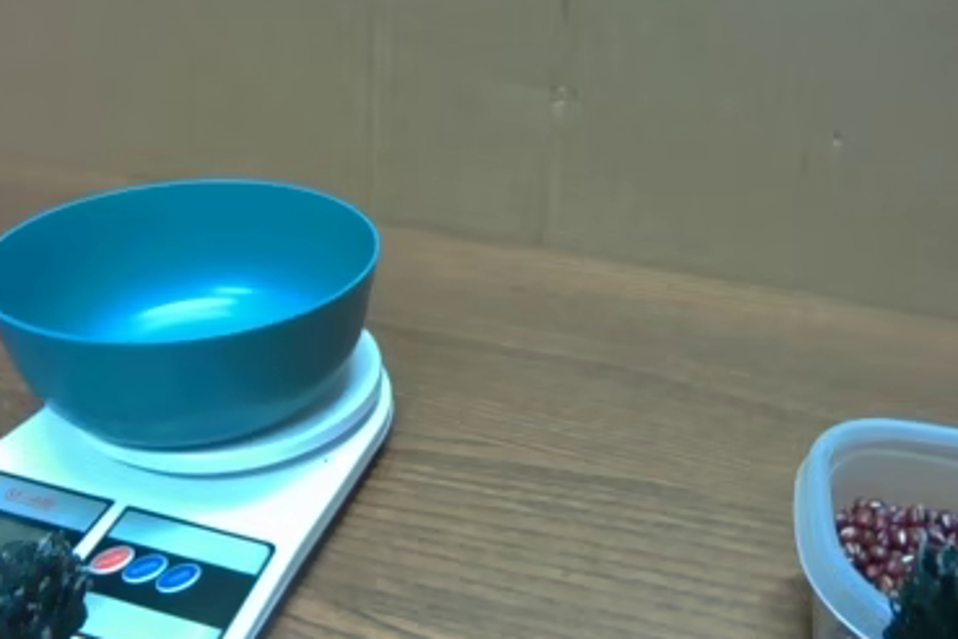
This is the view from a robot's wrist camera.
**Question:** is the blue bowl seen at (175, 292) too wide for a gripper opening of 220 millimetres? Write 1 for yes and 0 for no.
**Answer:** 0

**Question:** When the blue bowl seen at (175, 292) is moved to the white scale seen at (193, 526), is the motion up or down in the image?
**Answer:** down

